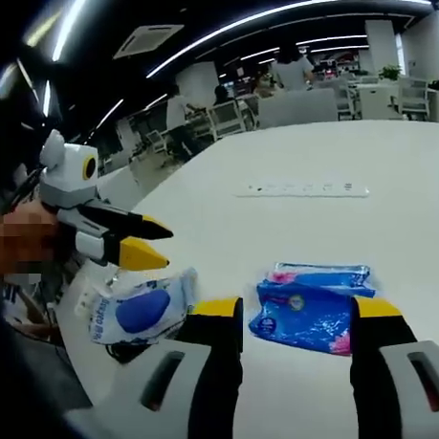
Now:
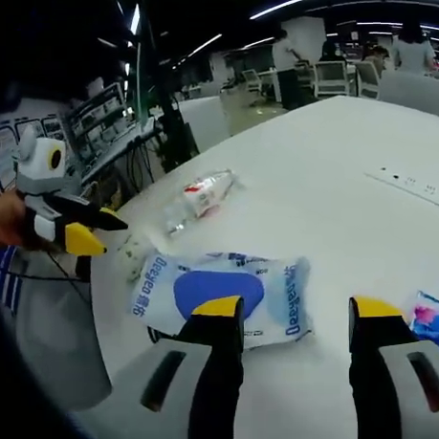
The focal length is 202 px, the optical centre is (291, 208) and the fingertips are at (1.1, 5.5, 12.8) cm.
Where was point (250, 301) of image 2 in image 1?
[161, 306]
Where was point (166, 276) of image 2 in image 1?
[110, 310]
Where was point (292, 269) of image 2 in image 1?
[184, 278]
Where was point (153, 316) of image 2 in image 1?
[107, 336]
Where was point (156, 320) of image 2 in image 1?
[110, 339]
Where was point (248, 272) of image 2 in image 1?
[159, 289]
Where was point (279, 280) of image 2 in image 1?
[178, 288]
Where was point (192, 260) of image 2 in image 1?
[126, 293]
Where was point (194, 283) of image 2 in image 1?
[129, 308]
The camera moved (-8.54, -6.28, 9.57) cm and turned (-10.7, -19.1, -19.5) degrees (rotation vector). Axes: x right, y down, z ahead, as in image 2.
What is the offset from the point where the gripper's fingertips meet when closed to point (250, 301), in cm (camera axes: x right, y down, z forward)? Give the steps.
Same point in image 1: (161, 306)
Lens distortion: noticeable, but triangulation still works here
Without the rotation = (161, 306) rotated by (10.7, 19.1, 19.5) degrees = (231, 224)
Disparity in y = 224 - 301 = -77 px
Pixels from centre = 224 - 208 = 16 px
Depth = (focal length * move down - pixels from centre * move ahead) / disparity = (202 * (-6.28) - 16 * 9.57) / (-77) = (-1268.56 - 153.12) / (-77) = -1421.68 / (-77) = 18.5 cm
Right of the camera: about -4.1 cm
Down from the camera: about 9.4 cm
Offset = (right, down, depth) - fingertips = (-4.1, 9.4, 18.5) - (1.1, 5.5, 12.8) = (-5.2, 3.9, 5.7) cm
Between the fingers? no
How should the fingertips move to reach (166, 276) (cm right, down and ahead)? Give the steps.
Same point in image 1: (110, 310)
Lens distortion: noticeable, but triangulation still works here
Without the rotation = (110, 310) rotated by (10.7, 19.1, 19.5) degrees = (199, 212)
Disparity in y = 212 - 276 = -64 px
Pixels from centre = 212 - 208 = 4 px
Depth = (focal length * move down - pixels from centre * move ahead) / disparity = (202 * (-6.28) - 4 * 9.57) / (-64) = (-1268.56 - 38.28) / (-64) = -1306.84 / (-64) = 20.4 cm
Right of the camera: about -15.3 cm
Down from the camera: about 8.4 cm
Offset = (right, down, depth) - fingertips = (-15.3, 8.4, 20.4) - (1.1, 5.5, 12.8) = (-16.4, 2.9, 7.6) cm
Between the fingers? no
